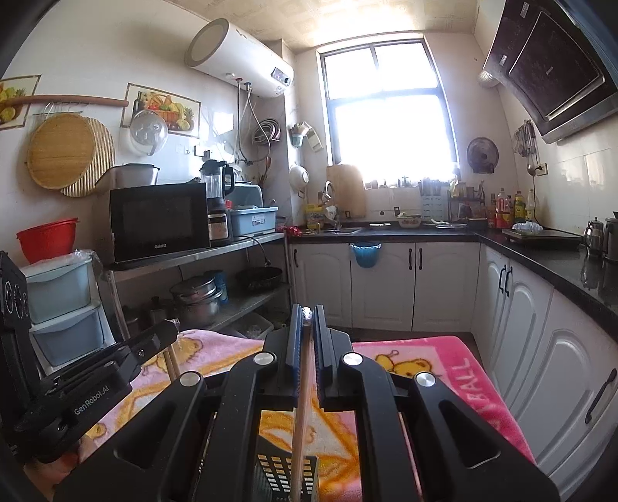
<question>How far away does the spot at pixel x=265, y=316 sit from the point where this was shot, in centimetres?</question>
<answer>About 152.9 cm.</answer>
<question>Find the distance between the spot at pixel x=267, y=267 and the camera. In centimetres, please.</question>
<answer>About 170.3 cm.</answer>
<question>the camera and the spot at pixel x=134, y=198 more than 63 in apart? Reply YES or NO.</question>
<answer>NO.</answer>
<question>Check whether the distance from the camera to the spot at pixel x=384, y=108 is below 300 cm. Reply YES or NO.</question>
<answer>YES.</answer>
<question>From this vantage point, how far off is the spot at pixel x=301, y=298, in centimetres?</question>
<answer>About 168.0 cm.</answer>
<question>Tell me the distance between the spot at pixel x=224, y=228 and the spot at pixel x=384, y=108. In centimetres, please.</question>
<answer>About 176.2 cm.</answer>
